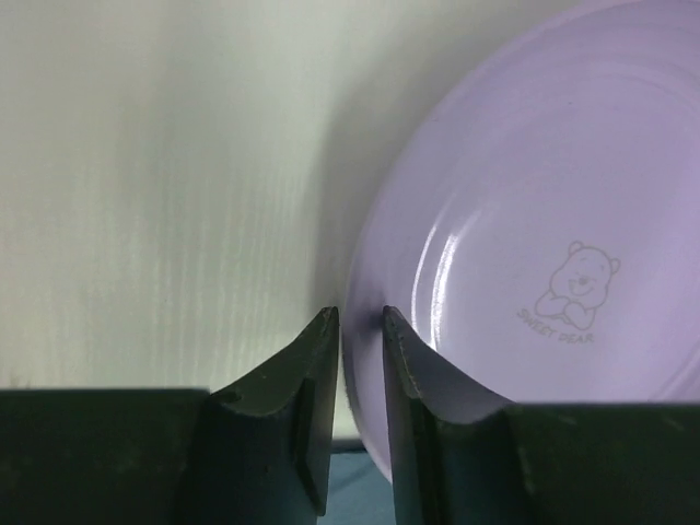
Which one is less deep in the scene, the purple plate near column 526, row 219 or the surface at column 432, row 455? the surface at column 432, row 455
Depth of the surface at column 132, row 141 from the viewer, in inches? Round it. approximately 5 in
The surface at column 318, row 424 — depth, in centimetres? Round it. approximately 9 cm
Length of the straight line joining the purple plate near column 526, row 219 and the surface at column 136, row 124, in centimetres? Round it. approximately 12 cm
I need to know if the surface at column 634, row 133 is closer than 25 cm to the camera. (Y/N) Y
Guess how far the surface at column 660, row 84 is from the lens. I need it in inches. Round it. approximately 5 in
